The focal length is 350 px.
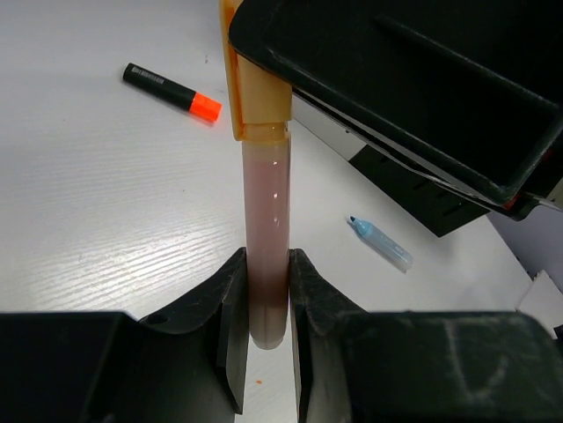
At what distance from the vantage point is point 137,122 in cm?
34.0

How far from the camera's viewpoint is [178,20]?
454 millimetres

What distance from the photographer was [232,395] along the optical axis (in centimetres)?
6.8

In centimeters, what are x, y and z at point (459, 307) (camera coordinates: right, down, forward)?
(24.3, 12.5, 47.2)

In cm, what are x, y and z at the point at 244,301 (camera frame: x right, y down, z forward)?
(-1.0, 2.1, 8.6)

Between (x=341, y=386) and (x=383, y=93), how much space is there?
0.239ft

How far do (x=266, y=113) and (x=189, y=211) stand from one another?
24.0 cm

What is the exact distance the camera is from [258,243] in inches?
4.52

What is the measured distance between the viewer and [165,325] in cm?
3.9

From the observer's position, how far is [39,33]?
1.083ft

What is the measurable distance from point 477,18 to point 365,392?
9.0 cm

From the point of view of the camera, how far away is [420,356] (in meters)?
0.03

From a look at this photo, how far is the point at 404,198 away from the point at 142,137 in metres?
0.36

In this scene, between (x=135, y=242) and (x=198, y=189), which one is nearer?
(x=135, y=242)

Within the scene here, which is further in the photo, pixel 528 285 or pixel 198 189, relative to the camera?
pixel 528 285

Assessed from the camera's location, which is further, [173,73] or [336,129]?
[336,129]

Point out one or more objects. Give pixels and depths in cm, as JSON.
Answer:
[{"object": "peach marker", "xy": [266, 176], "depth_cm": 10.4}]

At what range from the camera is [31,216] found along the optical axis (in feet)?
0.82
